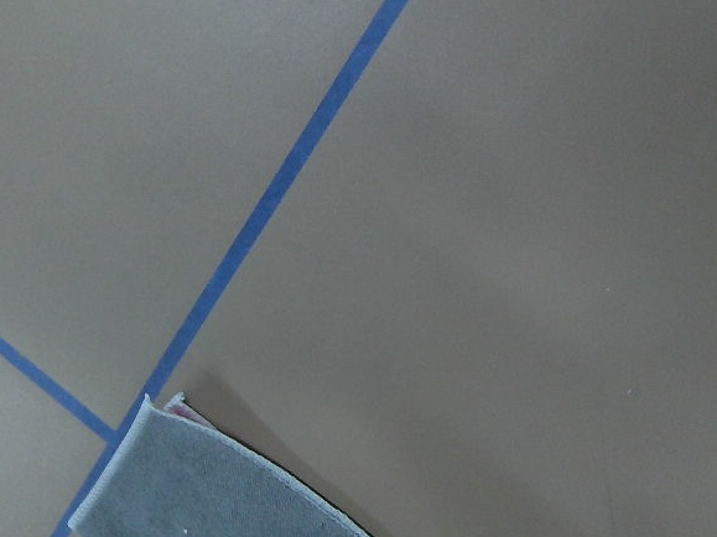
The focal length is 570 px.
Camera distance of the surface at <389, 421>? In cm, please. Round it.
Estimated at 31cm.
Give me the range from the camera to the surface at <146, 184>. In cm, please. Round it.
32cm, roughly.
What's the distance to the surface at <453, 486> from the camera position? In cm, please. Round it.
I'd say 30cm.
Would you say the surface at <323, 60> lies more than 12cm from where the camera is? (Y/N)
Y
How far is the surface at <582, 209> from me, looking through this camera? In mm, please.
Approximately 270mm.
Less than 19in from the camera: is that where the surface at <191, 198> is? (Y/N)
Y
